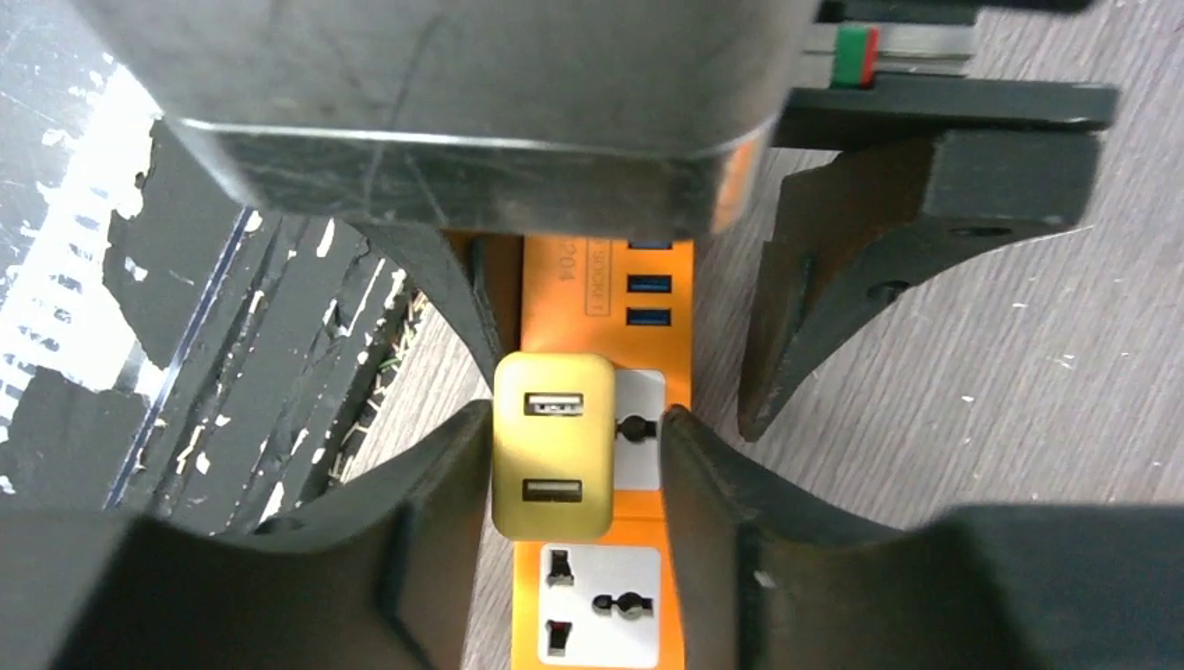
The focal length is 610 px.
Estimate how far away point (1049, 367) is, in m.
0.19
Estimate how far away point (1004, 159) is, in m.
0.08
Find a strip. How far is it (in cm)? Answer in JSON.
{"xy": [601, 600], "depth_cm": 16.6}
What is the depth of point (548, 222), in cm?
6.9
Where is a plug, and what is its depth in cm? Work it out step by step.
Position in the image: (553, 444)
Edges: (551, 540), (556, 353)
Span in the image = √((556 - 551)² + (540 - 353)²) = 187 px
True span ≈ 3.9 cm
Distance = focal length · true span / span in the image = 610 · 3.9 / 187 = 12.7 cm
